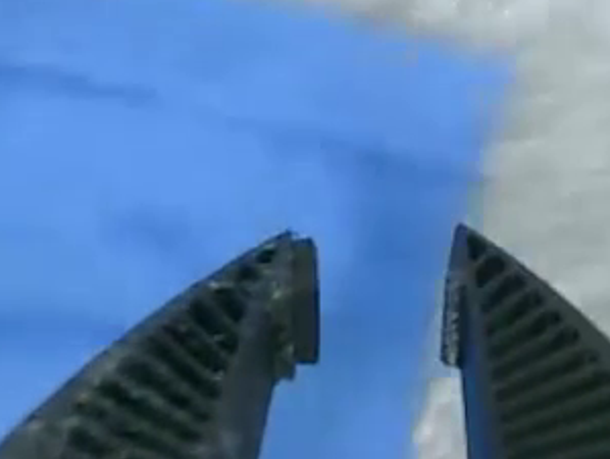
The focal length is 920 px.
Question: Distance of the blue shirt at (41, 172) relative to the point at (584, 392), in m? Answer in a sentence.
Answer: The distance of the point at (584, 392) from the blue shirt at (41, 172) is about 0.09 metres.

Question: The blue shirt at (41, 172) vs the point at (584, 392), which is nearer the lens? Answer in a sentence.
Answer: In the comparison between the blue shirt at (41, 172) and the point at (584, 392), the closer to the camera is the point at (584, 392).

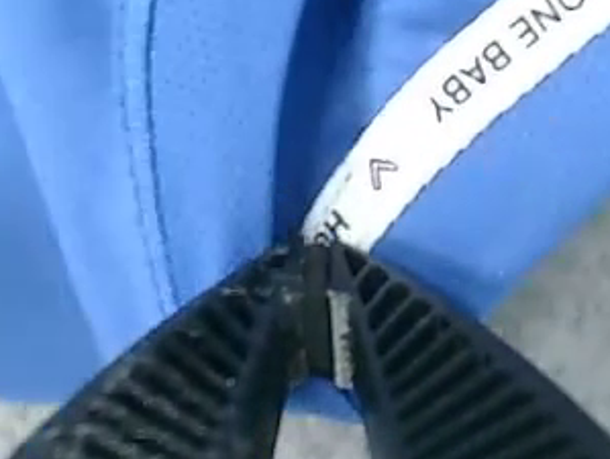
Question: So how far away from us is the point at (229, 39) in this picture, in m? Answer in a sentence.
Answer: The picture puts the point at (229, 39) at a depth of 0.13 metres.

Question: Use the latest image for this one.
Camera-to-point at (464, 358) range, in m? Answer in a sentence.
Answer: The range from the camera to the point at (464, 358) is 0.11 metres.

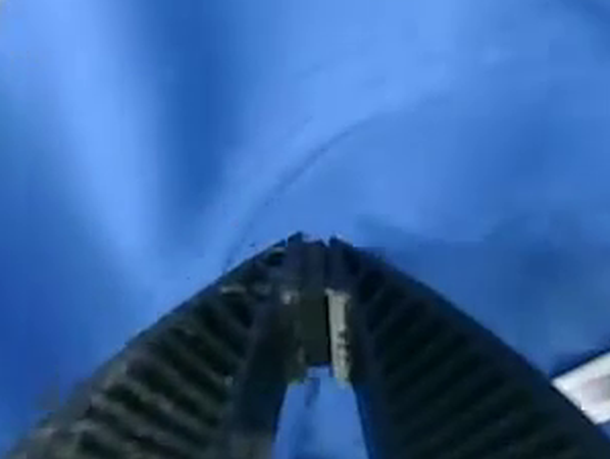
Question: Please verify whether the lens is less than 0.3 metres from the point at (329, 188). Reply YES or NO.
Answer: YES

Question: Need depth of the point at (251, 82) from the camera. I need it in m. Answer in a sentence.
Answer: In this image, the depth of the point at (251, 82) is roughly 0.13 metres.

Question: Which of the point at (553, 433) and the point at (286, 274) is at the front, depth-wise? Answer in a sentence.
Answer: Between the point at (553, 433) and the point at (286, 274), the one that comes first in depth is the point at (553, 433).

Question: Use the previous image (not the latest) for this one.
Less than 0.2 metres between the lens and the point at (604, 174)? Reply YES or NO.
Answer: YES

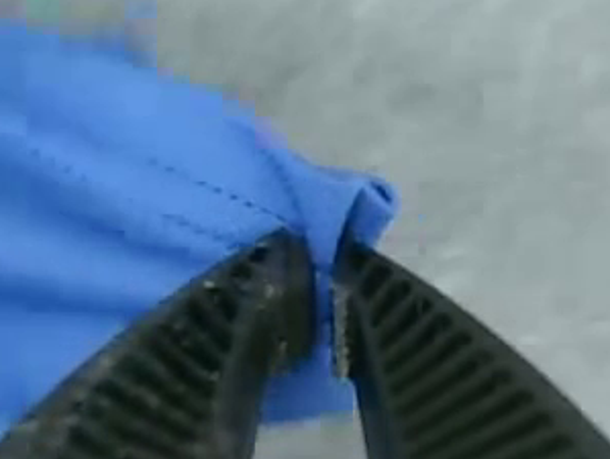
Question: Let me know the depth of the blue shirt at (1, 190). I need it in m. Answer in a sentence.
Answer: From where the picture was taken, the blue shirt at (1, 190) is about 0.17 metres away.

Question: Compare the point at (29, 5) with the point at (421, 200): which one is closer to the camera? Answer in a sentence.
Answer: Between the point at (29, 5) and the point at (421, 200), the lens is nearest to the point at (29, 5).

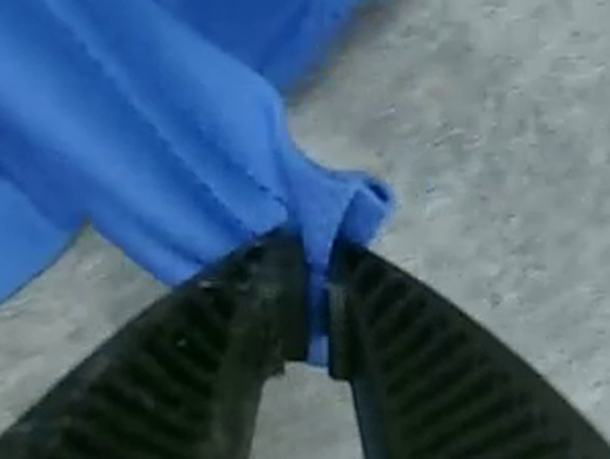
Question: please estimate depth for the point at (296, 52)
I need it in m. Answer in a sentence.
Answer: The point at (296, 52) is at a depth of 0.22 metres.

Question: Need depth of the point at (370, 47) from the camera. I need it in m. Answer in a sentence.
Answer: The picture puts the point at (370, 47) at a depth of 0.25 metres.

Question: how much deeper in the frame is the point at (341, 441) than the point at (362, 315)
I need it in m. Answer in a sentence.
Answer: The point at (341, 441) is farther from the camera than the point at (362, 315) by 0.17 metres.

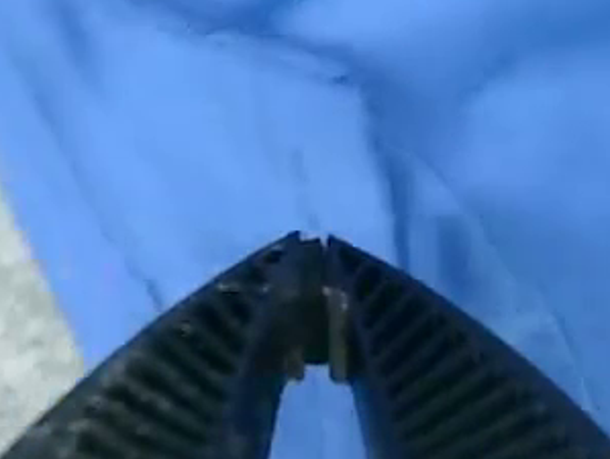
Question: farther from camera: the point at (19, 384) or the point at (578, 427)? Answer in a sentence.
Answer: Comparing the point at (578, 427) and the point at (19, 384), the more distant object is the point at (19, 384).

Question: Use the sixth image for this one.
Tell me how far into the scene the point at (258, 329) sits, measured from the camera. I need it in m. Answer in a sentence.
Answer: The distance from the camera to the point at (258, 329) is 0.11 metres.

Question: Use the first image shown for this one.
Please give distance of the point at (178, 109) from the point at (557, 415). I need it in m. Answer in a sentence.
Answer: The straight-line distance between the point at (178, 109) and the point at (557, 415) is 0.08 metres.

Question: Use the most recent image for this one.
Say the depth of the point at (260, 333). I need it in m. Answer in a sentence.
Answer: Relative to the camera, the point at (260, 333) sits at a depth of 0.11 metres.

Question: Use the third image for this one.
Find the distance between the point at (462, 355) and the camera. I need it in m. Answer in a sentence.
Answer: The point at (462, 355) lies at roughly 0.11 metres from the camera.

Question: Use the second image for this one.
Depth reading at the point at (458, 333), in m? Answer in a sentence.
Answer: The camera is separated from the point at (458, 333) by 0.11 metres.

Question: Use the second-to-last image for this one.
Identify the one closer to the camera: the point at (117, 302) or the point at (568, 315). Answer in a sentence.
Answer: Between the point at (117, 302) and the point at (568, 315), the one that comes first in depth is the point at (117, 302).

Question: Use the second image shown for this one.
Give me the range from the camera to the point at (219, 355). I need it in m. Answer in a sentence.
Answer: The range from the camera to the point at (219, 355) is 0.11 metres.

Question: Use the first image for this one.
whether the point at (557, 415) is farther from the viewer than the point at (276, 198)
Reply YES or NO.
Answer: NO

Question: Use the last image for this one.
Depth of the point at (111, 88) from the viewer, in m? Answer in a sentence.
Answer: In camera coordinates, the point at (111, 88) has a depth of 0.14 metres.

